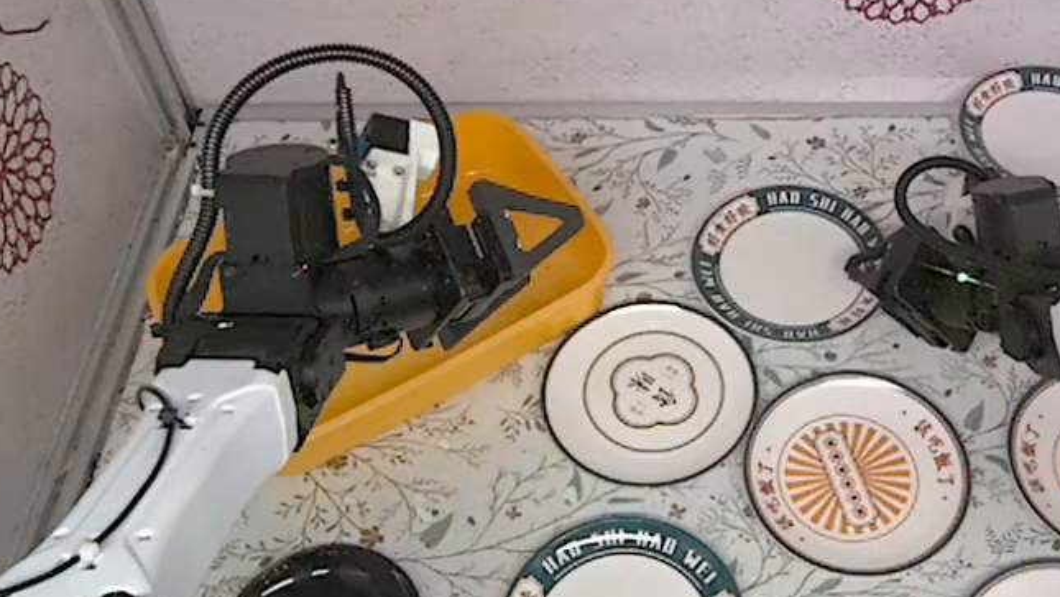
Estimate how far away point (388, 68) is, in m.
0.675
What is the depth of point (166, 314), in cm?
68.1
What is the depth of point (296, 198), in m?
0.679
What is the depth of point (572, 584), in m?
0.918
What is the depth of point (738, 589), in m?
0.915
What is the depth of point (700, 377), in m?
1.039
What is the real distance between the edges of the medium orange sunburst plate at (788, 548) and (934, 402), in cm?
17.3
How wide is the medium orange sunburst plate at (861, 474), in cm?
17.5
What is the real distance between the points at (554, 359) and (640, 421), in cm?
9.2
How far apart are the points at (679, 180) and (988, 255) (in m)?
0.369
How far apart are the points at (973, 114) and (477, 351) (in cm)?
56.4
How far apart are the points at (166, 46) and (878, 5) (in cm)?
71.0
